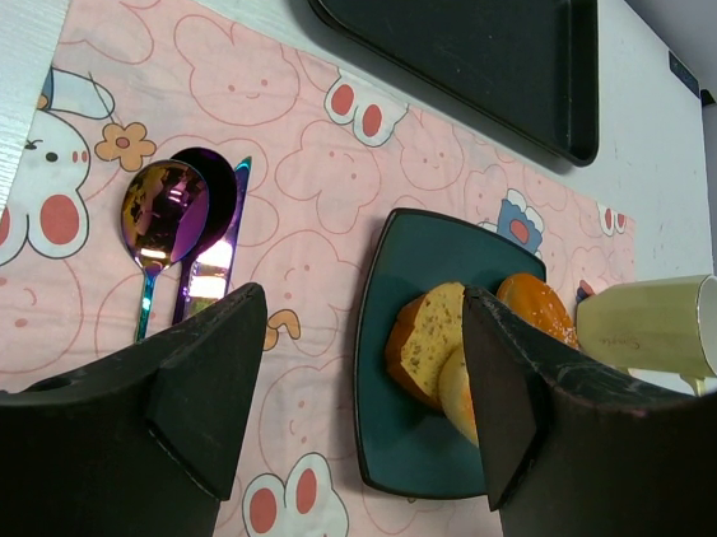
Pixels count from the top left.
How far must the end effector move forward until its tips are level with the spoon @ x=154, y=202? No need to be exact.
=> about 3 inches
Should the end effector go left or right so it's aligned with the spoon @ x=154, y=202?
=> left
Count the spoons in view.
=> Two spoons
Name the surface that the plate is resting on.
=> A pink cloth with cartoon bunnies
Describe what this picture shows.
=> A gripper is over a table with a dark green plate of bread-like food, shiny iridescent cutlery, a pale yellow-green cup and a black tray.
